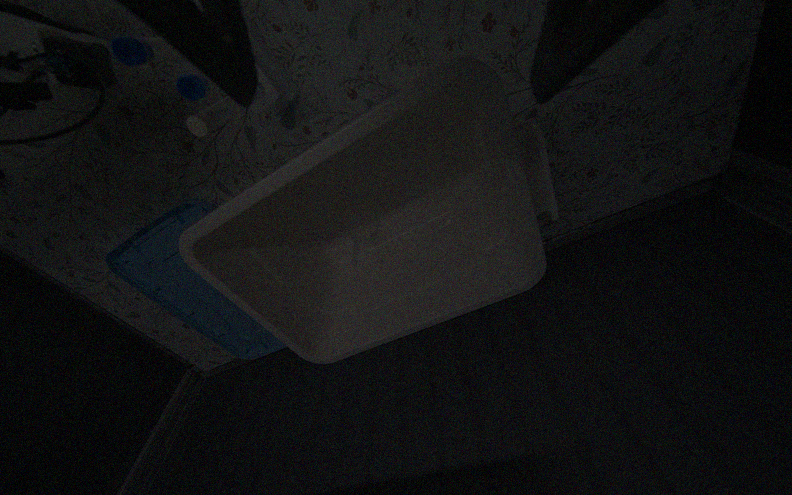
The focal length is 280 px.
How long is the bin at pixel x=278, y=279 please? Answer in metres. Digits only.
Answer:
0.345
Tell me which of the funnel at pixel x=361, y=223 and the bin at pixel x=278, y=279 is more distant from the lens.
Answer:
funnel
